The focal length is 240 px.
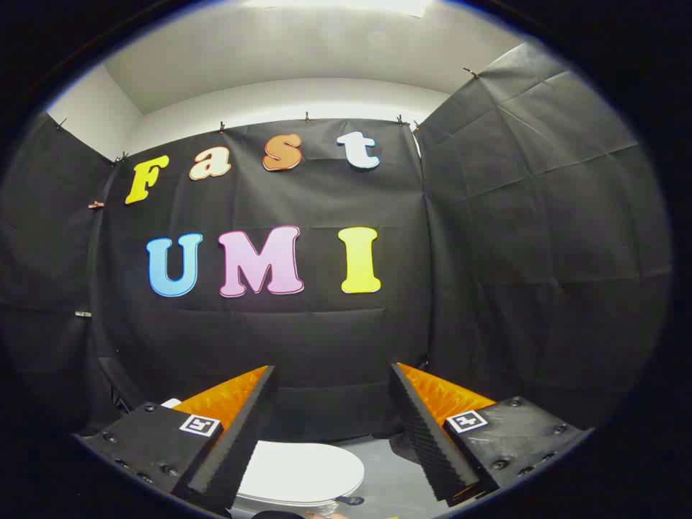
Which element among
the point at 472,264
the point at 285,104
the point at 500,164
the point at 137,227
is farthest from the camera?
the point at 285,104

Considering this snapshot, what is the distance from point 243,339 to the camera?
2.808 feet

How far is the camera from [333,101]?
121.9cm

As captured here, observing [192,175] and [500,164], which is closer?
[500,164]

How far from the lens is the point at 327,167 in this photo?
3.484ft

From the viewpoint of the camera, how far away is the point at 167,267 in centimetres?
88.6

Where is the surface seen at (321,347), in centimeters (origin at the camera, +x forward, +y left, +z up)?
(88.2, 9.4, -40.5)

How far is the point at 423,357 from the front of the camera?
3.081 ft

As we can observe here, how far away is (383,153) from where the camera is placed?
1106 mm

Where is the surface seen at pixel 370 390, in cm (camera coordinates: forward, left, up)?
(87.1, -11.2, -64.4)

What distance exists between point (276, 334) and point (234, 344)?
19.5 cm

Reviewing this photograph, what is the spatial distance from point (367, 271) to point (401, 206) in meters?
0.383

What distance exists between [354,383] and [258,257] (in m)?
0.734

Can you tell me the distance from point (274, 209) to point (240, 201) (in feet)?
0.601

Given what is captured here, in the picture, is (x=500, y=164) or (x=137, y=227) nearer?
(x=500, y=164)

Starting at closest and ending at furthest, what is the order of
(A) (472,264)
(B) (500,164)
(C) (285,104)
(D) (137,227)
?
(B) (500,164), (A) (472,264), (D) (137,227), (C) (285,104)

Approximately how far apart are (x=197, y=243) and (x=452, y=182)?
1.162m

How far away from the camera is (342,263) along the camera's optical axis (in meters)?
0.961

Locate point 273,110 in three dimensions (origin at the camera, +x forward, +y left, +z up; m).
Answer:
(1.177, 0.444, 1.105)

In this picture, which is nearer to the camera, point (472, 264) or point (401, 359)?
point (472, 264)

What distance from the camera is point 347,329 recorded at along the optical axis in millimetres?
909

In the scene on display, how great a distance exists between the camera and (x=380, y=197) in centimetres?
104.6

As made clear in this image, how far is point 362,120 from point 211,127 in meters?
0.965
